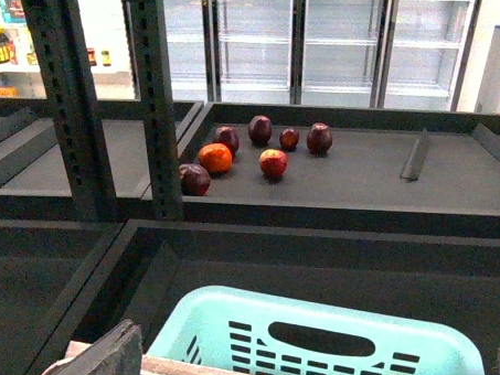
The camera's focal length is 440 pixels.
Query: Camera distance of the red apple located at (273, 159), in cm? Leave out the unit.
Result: 119.8
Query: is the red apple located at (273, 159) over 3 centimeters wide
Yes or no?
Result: yes
